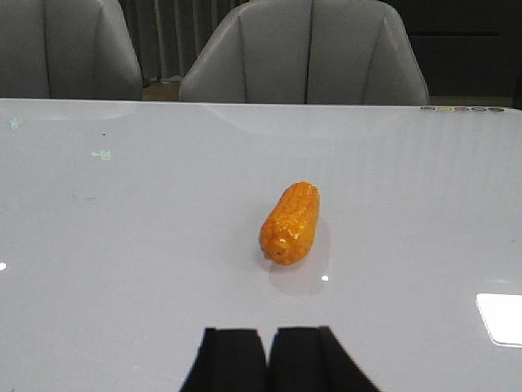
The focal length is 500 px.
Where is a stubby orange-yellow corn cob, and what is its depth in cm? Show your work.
Pixel: (291, 222)
Opposite edges: (271, 212), (315, 234)
Apparent size = √((315 − 271)² + (234 − 212)²) = 49 px
Real size ≈ 4.4 cm
Depth = focal length × real size / apparent size = 500 × 4.4 / 49 = 44.9 cm
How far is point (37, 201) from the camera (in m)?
0.551
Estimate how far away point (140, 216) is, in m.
0.524
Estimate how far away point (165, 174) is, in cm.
61.7
